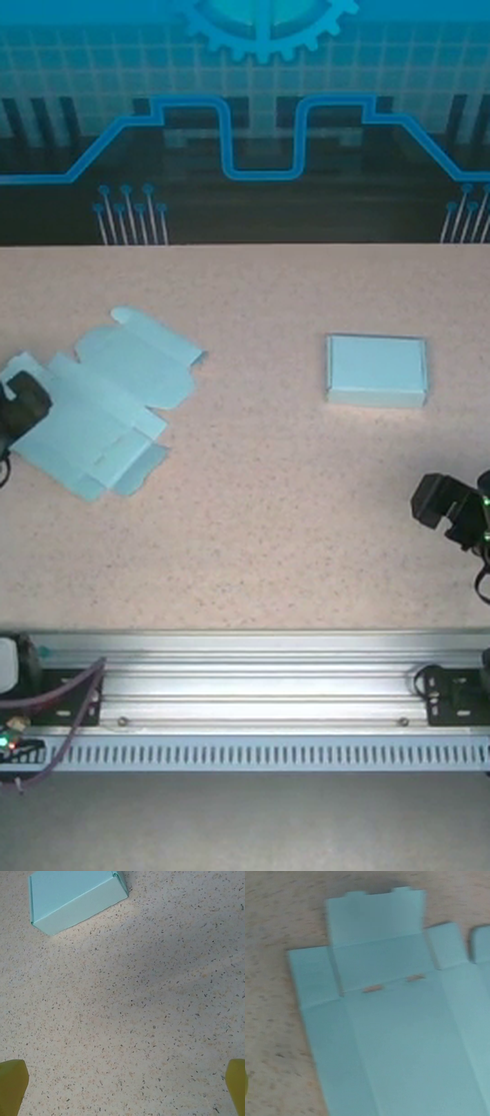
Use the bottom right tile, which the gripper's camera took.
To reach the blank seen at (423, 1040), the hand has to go right.
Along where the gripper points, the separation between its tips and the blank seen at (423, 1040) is 11.4 centimeters.
